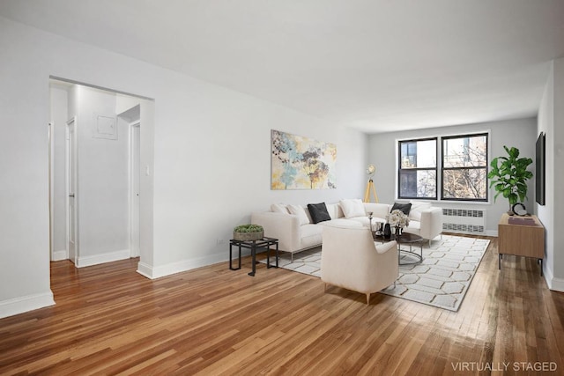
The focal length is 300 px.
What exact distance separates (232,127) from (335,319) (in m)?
3.27

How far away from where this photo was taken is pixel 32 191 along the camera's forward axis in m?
2.92

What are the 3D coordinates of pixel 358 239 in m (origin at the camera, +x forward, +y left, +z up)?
(3.00, -0.76, -0.51)

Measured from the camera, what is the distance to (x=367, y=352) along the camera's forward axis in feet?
7.18

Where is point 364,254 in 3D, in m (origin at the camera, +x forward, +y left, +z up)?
(2.98, -0.82, -0.65)

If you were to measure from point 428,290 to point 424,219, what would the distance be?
2428mm

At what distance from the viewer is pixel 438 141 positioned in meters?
7.84

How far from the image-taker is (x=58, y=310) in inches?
114

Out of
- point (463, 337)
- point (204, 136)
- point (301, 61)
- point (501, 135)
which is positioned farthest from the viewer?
point (501, 135)

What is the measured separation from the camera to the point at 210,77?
166 inches

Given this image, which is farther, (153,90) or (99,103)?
(99,103)

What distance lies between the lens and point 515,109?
588cm

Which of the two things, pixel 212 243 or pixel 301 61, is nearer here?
pixel 301 61

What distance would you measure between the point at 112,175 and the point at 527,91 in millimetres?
6704

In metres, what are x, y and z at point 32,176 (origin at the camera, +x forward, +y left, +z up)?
(2.92, 2.43, 0.11)

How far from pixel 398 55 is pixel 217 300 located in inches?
133

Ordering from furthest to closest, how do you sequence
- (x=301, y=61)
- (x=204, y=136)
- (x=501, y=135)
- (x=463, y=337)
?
(x=501, y=135)
(x=204, y=136)
(x=301, y=61)
(x=463, y=337)

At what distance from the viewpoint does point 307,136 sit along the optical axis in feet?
21.1

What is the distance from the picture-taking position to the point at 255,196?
524 cm

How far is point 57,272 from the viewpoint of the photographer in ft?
13.5

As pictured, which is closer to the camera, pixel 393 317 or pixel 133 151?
pixel 393 317

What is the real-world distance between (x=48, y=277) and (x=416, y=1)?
4.22 metres

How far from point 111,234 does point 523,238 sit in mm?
6027
